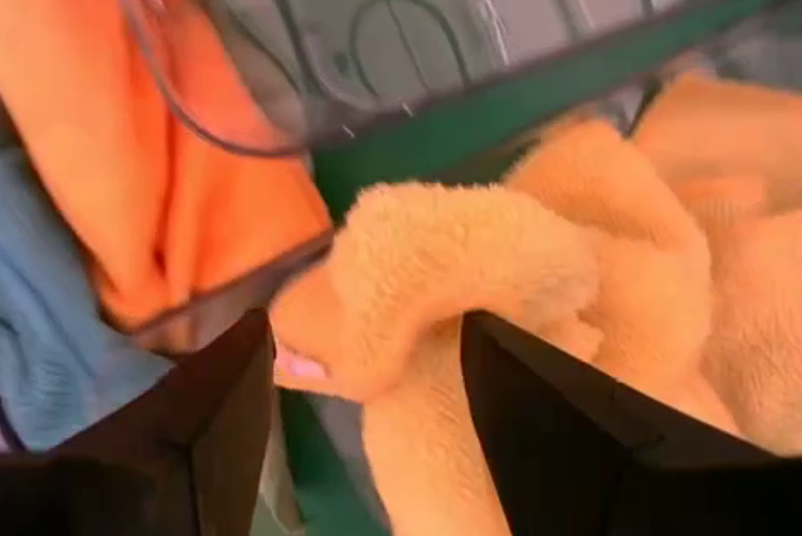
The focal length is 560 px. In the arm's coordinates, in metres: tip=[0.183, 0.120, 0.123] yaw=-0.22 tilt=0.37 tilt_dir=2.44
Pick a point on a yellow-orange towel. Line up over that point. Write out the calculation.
Yellow-orange towel: at (372, 305)
Where the gripper would land: (377, 342)
Error right in the picture: about -0.001 m
Error up in the picture: about 0.007 m
Picture right, in the arm's axes = (cos(yaw), sin(yaw)) = (cos(-0.22), sin(-0.22)) = (0.976, -0.218)
Picture up, in the arm's axes = (-sin(yaw), cos(yaw)) = (0.218, 0.976)
Move = error right * picture right + error up * picture up = -0.001 * (0.976, -0.218) + 0.007 * (0.218, 0.976) = (0.001, 0.007) m
Goal = tip + move = (0.183, 0.120) + (0.001, 0.007) = (0.184, 0.127) m
Length of the move = sqrt(0.001^2 + 0.007^2) = 0.007 m
Lined up already (within 0.02 m)? 0.007 < 0.02, so yes
